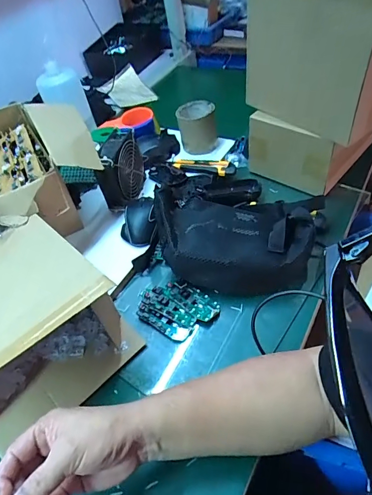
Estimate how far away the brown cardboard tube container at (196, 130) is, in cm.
81.5
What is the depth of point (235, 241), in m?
0.546
